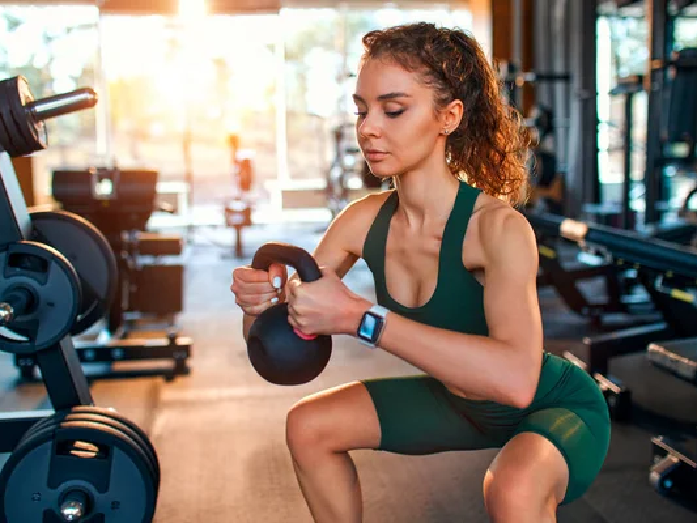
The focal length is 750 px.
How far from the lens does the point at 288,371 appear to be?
41.8 inches

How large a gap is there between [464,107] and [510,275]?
12.9 inches

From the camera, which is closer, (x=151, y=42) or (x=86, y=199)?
(x=86, y=199)

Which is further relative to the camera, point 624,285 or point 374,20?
point 374,20

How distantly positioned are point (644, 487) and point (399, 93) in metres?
1.33

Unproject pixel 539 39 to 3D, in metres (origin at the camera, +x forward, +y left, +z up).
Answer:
(8.06, -2.04, 2.37)

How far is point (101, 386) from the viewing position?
2910 millimetres

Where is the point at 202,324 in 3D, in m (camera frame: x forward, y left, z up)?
(3.95, 0.77, -0.33)

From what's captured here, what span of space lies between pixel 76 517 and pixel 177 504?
1.59ft

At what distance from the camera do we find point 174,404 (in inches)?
105

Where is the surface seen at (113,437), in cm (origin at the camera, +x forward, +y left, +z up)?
(146, 46, -34)

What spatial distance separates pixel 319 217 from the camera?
864 cm

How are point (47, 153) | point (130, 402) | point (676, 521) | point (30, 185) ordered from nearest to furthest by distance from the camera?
point (676, 521), point (130, 402), point (30, 185), point (47, 153)

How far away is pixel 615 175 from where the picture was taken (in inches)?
327

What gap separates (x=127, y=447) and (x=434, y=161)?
0.80 m

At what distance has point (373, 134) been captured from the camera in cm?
115

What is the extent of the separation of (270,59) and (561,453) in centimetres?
810

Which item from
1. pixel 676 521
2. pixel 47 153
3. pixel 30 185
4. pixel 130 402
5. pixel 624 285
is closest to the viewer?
pixel 676 521

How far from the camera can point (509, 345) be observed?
1051mm

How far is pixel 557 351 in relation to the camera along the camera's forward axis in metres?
3.23

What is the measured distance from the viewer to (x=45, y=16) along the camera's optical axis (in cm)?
797

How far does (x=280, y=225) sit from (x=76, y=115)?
2556mm

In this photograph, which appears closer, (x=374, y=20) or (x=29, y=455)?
(x=29, y=455)
